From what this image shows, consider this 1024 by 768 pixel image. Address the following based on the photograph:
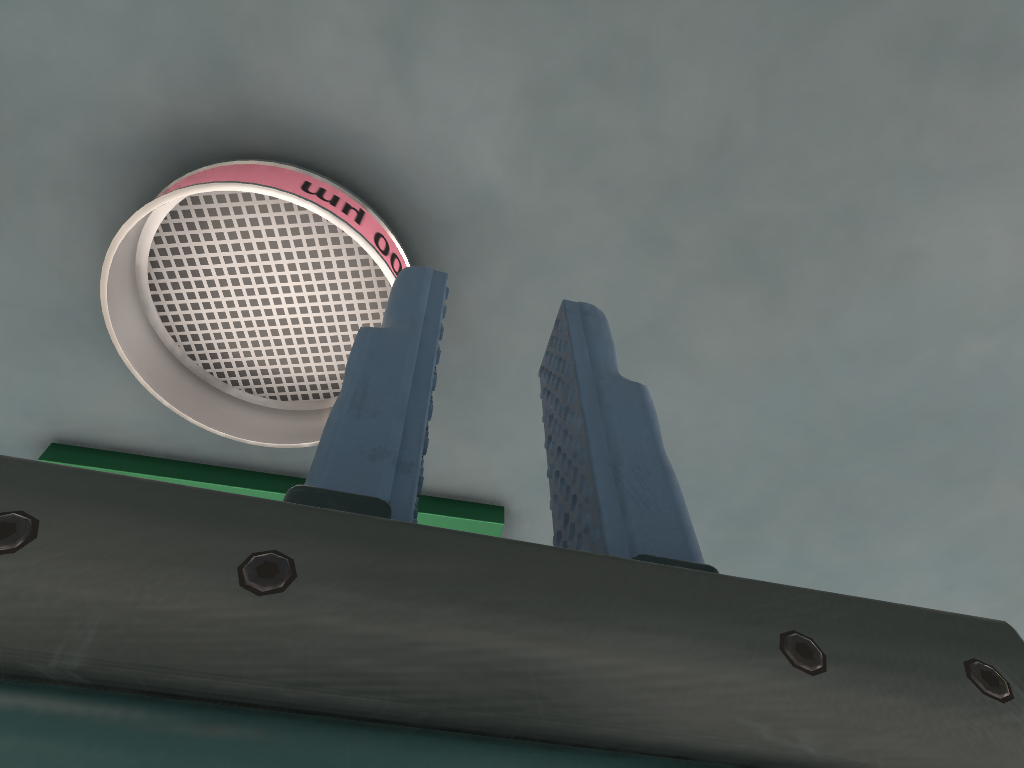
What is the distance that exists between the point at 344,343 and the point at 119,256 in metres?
0.081

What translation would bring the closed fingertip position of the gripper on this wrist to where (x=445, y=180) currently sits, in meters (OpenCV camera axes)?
(-0.020, -0.058, 0.087)

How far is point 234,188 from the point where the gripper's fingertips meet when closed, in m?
0.109

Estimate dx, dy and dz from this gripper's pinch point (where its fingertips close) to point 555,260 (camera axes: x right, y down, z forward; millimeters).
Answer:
(20, -33, 106)

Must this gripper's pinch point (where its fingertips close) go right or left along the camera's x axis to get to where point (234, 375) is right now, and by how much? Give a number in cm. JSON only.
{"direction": "left", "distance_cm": 10.9}

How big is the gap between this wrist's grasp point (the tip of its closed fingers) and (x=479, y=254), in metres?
0.110

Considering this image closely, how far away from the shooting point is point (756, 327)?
0.276 metres

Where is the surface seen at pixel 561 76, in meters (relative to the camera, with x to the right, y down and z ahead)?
(0.016, -0.100, 0.221)

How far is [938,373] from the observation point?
0.291 m

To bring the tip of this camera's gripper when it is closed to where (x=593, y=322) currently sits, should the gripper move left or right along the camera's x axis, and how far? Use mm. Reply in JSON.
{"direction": "right", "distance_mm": 21}

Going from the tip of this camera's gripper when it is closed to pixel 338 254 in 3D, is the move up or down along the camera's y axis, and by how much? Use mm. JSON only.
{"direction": "up", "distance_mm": 33}

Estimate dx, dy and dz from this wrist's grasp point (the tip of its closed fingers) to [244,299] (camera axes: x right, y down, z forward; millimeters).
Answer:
(-97, -18, 103)

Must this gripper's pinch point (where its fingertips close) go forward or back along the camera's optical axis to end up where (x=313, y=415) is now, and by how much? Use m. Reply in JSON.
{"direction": "forward", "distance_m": 0.129}

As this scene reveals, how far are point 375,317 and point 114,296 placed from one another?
0.089m

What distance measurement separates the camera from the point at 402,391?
0.105 m

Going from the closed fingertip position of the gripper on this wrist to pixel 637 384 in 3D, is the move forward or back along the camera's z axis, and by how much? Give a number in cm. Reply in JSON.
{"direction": "back", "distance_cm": 2.8}

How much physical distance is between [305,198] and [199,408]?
0.103 m

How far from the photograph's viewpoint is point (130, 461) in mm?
304

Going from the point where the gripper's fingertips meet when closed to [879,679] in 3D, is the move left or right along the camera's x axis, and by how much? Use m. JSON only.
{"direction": "right", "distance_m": 0.039}

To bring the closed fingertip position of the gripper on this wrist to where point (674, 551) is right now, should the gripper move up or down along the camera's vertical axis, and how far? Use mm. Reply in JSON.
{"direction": "down", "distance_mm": 36}
